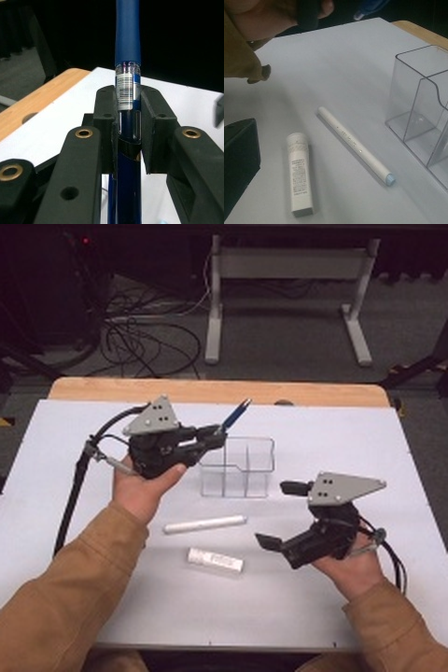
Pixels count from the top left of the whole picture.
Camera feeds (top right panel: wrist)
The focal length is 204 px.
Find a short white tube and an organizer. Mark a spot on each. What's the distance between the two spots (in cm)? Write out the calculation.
Short white tube: at (299, 172), depth: about 20.6 cm
Organizer: at (430, 116), depth: about 19.7 cm
Difference in the image plane: about 14.2 cm
Depth difference = 20.6 - 19.7 = 0.9 cm
Straight-line distance = sqrt(difference in the image plane^2 + depth difference^2) = sqrt(14.2^2 + 0.9^2) = 14.2 cm
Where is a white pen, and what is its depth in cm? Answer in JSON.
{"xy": [353, 142], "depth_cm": 24.7}
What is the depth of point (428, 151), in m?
0.217
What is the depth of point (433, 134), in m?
0.202
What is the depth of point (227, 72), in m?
0.251
